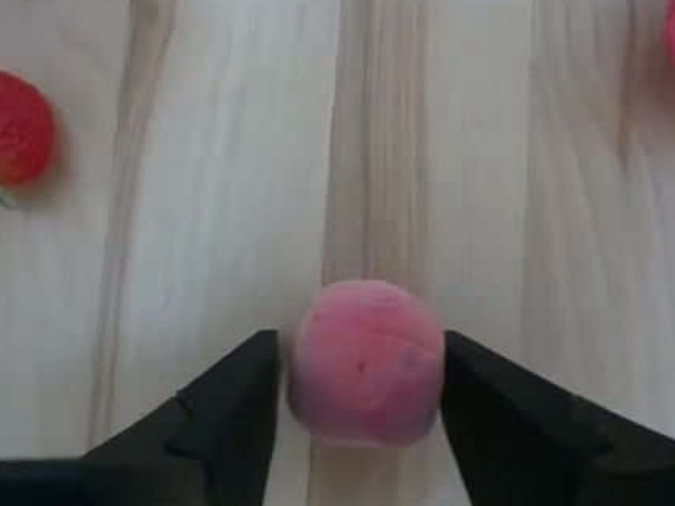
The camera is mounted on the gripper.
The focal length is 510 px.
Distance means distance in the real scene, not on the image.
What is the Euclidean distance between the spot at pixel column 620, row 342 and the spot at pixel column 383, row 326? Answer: It's about 7 centimeters.
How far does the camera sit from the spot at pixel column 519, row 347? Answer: Depth: 12 centimeters.
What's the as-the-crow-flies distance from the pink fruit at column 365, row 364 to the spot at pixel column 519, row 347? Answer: Close to 5 centimeters.
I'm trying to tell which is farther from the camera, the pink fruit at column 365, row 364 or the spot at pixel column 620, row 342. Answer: The spot at pixel column 620, row 342, I'd say.
